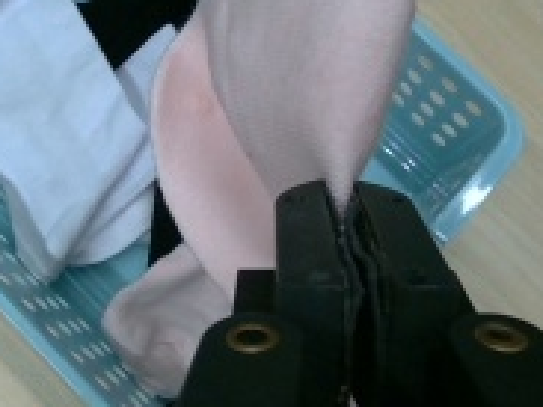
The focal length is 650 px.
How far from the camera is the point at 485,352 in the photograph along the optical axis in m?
0.069

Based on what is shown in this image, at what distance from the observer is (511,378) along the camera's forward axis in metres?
0.065

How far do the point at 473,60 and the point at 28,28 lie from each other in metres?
0.251

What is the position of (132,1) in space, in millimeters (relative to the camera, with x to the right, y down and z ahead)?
(-76, -110, 352)

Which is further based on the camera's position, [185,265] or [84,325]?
[84,325]

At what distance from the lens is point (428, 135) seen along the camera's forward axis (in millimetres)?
342

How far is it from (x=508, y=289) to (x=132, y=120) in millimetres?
219

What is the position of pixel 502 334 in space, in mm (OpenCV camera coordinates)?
(26, 15, 73)

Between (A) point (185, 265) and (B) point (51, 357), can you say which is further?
(A) point (185, 265)

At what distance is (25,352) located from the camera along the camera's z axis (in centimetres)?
33.2

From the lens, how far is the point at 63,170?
32.3 centimetres

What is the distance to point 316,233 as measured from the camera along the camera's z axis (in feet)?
0.305

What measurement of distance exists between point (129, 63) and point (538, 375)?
0.318 m

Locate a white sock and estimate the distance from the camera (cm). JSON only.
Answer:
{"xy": [45, 114], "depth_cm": 33.2}

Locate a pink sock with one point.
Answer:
(292,63)

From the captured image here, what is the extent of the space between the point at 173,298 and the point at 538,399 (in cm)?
23.9

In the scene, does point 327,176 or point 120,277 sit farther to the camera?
point 120,277

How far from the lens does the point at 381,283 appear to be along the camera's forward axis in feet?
0.271

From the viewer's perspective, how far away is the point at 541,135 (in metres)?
0.366
